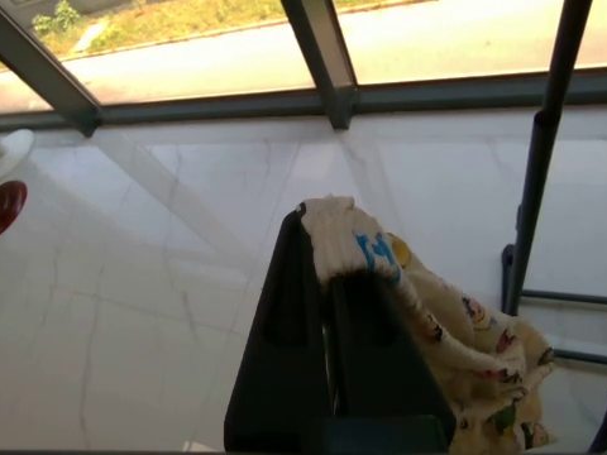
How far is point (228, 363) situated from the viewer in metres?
0.729

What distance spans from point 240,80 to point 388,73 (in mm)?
366

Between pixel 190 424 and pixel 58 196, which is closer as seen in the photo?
pixel 190 424

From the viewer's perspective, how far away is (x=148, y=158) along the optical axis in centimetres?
107.9

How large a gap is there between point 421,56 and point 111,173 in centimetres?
83.2

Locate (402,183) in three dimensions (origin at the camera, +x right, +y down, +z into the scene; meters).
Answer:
(0.186, -0.082, 0.789)

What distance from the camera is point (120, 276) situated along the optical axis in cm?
91.6

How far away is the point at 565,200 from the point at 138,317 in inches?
32.08

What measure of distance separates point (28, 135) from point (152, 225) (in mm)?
802

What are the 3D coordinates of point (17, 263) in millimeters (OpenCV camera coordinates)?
(-774, 98, 1061)

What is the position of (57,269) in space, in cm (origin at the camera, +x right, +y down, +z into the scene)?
(-62.0, 10.7, 99.8)

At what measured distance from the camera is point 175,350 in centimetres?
77.9

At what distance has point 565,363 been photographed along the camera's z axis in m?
0.570

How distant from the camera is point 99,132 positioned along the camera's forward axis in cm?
120.6

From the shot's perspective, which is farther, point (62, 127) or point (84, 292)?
point (62, 127)

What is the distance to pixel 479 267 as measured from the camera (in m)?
0.675

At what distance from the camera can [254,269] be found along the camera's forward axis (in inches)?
32.26

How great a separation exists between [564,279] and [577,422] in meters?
0.194

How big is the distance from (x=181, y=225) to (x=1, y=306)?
0.542 meters

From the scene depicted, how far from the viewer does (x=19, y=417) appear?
832mm

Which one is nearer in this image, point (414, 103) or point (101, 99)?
point (414, 103)
